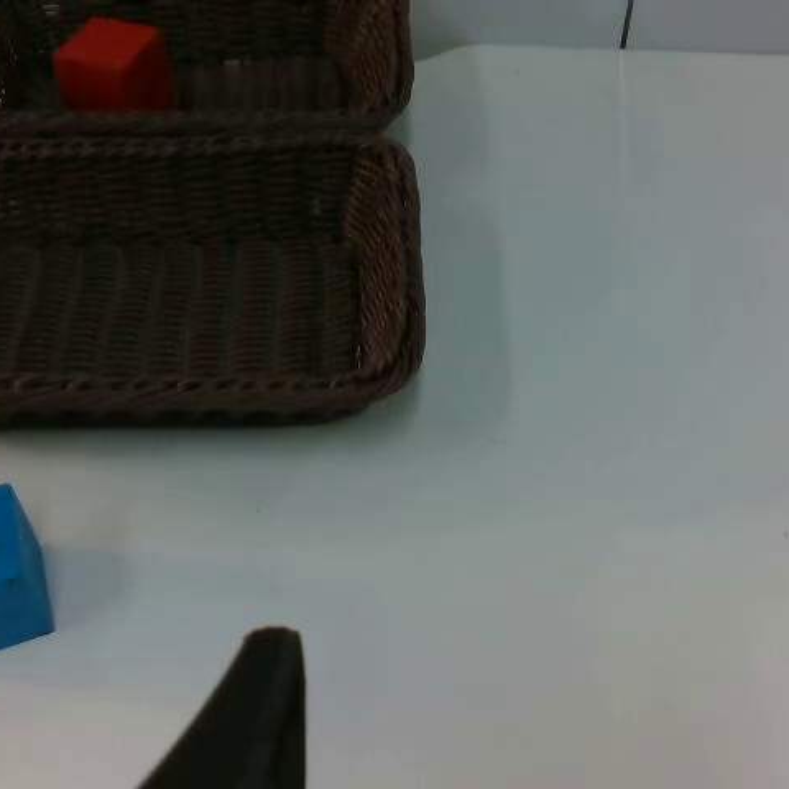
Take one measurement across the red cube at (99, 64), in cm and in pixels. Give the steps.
Actual span ≈ 7.1 cm
Endpoints: (55, 64), (170, 64)
Span in pixels = 170 - 55 = 115 px
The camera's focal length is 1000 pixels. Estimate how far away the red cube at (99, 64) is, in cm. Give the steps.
Depth = focal length · actual span / span in pixels = 1000 · 7.1 / 115 = 61.7 cm
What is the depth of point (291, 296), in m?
0.560
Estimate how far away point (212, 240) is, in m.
0.592
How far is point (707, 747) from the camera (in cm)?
39.8
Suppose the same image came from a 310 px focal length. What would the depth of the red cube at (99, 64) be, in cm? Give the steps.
Depth = focal length · actual span / span in pixels = 310 · 7.1 / 115 = 19.1 cm
